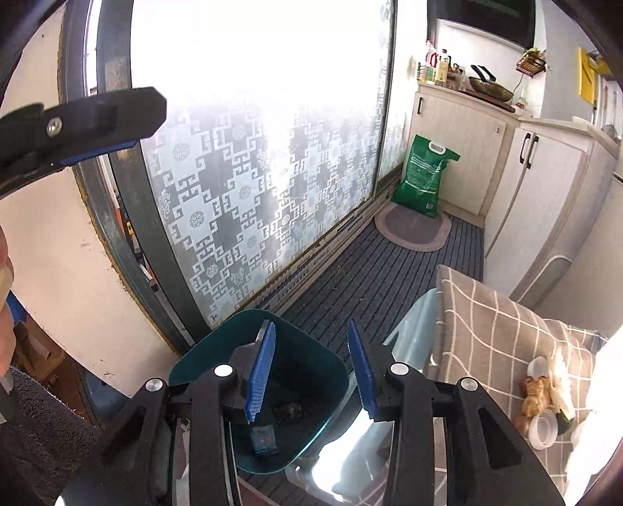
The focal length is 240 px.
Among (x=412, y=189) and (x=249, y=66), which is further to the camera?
(x=412, y=189)

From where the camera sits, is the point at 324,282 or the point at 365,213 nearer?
the point at 324,282

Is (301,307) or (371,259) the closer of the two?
(301,307)

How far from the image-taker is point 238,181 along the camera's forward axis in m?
0.40

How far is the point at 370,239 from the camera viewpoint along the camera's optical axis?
1.02m

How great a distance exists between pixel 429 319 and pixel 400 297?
60.2 cm

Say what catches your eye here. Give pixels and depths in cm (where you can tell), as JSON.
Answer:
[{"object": "cloth", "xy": [486, 323], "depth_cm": 17.9}, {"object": "patterned glass door", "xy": [252, 163]}]

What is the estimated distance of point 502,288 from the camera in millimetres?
552

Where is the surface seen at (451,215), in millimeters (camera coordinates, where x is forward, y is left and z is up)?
(1236, -837, 278)

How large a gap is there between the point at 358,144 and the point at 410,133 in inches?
26.47

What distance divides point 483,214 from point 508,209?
484 mm

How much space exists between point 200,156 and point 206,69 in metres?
0.14

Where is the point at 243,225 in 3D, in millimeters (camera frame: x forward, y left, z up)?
(460, 134, 74)

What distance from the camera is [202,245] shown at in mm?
389

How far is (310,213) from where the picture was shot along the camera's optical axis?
2.156 ft

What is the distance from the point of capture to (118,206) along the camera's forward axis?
22.4 centimetres

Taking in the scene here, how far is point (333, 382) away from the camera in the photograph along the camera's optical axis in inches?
14.20

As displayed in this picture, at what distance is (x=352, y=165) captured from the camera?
0.76 meters
